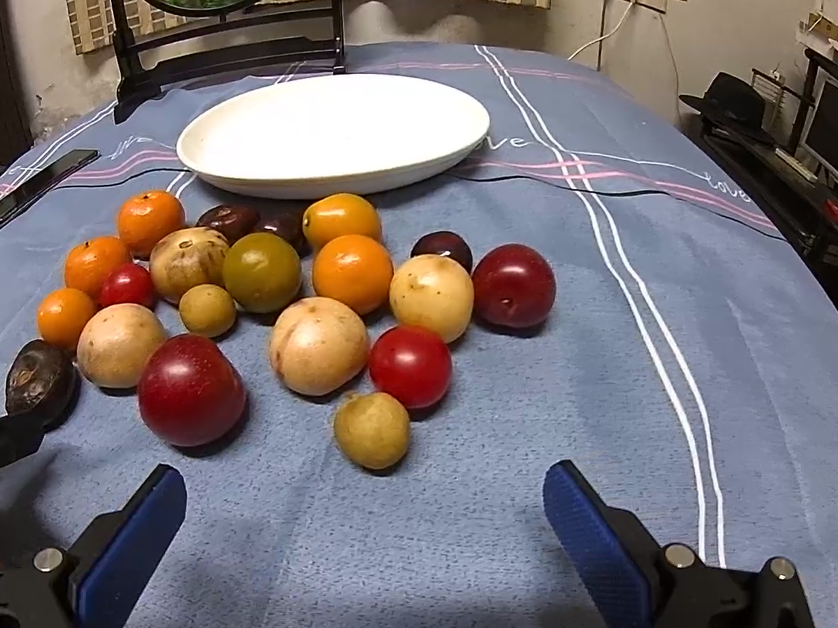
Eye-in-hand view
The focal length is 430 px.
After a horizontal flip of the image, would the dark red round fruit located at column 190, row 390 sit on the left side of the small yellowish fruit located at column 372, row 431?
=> no
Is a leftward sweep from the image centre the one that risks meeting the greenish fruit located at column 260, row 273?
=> yes
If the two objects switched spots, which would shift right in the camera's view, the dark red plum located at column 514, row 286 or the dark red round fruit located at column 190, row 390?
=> the dark red round fruit
